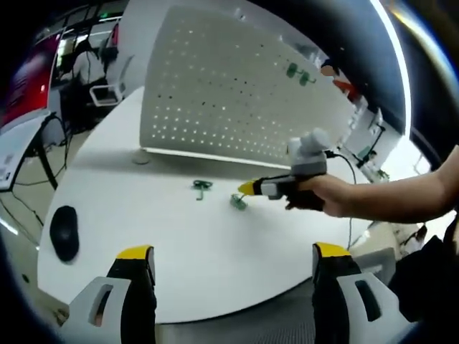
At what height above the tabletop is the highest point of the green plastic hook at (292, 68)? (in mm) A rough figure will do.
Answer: 331
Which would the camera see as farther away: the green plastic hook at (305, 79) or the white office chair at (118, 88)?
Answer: white office chair
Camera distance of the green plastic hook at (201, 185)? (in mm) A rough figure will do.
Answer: 338
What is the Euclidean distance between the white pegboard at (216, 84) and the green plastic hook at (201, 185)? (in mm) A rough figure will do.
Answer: 232
